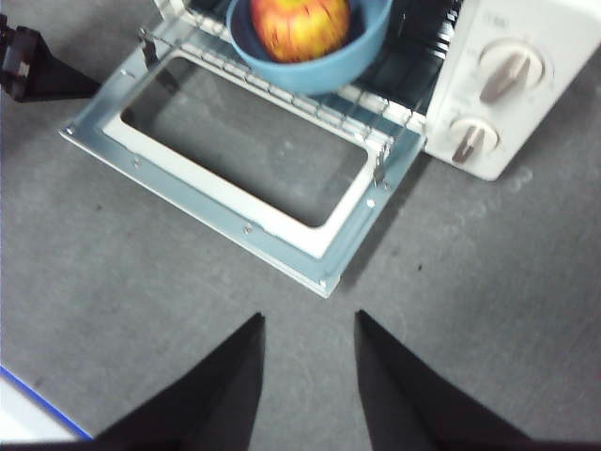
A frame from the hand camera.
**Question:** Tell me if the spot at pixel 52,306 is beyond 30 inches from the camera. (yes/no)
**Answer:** no

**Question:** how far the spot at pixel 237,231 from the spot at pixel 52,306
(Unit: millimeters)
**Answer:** 181 millimeters

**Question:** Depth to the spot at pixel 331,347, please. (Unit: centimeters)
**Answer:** 34.8 centimeters

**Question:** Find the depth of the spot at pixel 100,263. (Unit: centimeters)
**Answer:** 38.6 centimeters

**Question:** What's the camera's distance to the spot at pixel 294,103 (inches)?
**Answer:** 15.0 inches

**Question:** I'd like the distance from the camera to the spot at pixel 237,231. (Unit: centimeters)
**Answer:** 34.7 centimeters

